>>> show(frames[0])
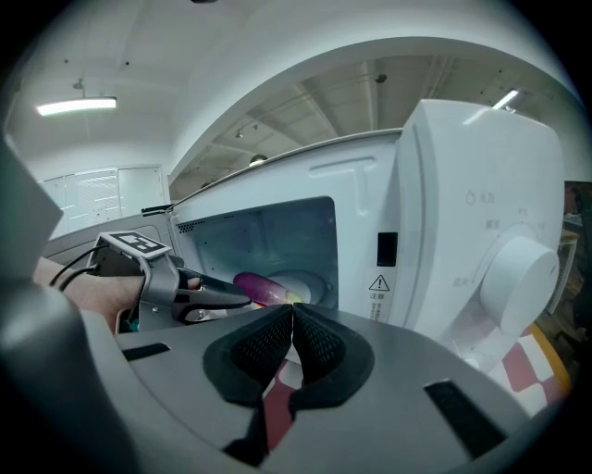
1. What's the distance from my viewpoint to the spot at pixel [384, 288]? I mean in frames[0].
7.9cm.
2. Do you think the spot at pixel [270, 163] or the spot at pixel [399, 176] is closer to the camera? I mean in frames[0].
The spot at pixel [399, 176].
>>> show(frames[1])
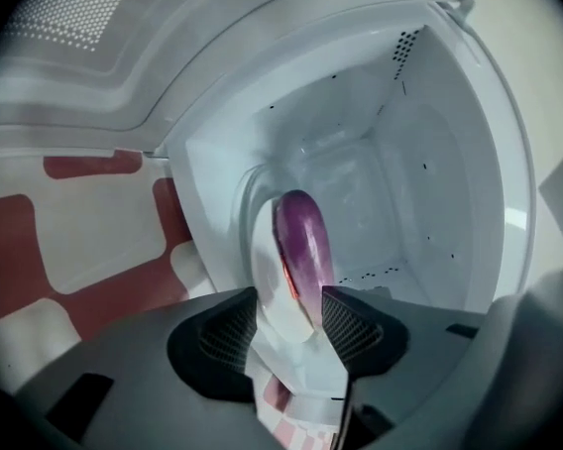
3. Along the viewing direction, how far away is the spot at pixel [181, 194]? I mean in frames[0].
411.9cm.
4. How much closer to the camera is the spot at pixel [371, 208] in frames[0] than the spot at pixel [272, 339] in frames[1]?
4.7cm.
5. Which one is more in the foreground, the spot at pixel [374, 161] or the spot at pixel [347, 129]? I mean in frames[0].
The spot at pixel [374, 161].
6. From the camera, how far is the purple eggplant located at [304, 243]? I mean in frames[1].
11.5cm.
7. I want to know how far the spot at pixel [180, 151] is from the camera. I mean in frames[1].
9.5cm.
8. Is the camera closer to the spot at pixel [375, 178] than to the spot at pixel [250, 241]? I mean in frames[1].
No.
